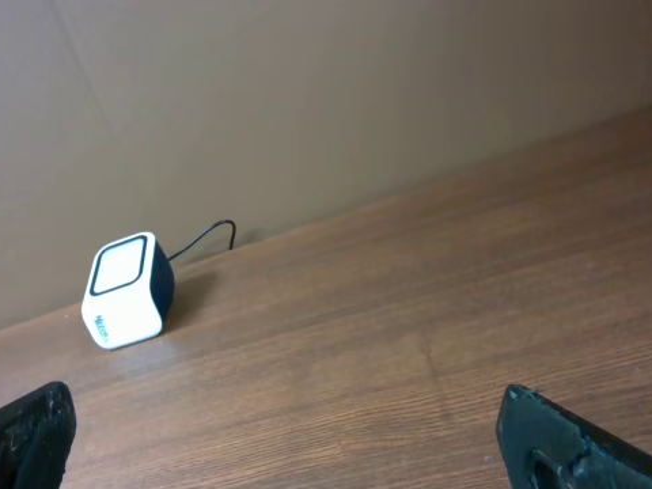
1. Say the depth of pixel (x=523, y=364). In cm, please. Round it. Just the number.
31
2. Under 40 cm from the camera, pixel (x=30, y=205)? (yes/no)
No
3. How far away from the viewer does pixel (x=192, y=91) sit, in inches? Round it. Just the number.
22
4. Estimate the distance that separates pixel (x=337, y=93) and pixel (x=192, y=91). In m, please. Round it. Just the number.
0.19
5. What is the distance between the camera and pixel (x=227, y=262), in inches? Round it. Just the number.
24
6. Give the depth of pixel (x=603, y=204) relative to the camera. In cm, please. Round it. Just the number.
45
